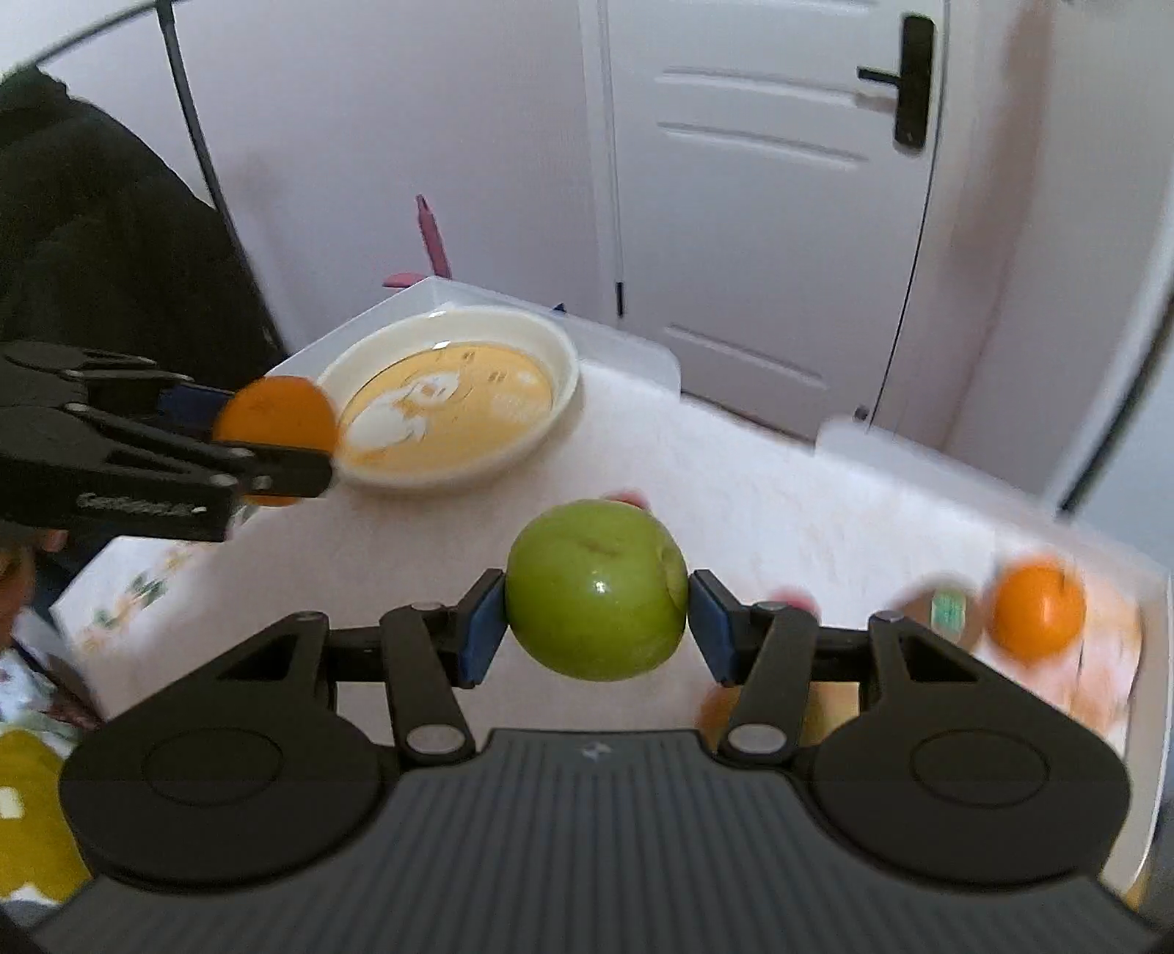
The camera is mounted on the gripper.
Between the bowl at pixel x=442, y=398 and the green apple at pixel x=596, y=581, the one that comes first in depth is the green apple.
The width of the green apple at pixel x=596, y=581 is 0.043 metres.
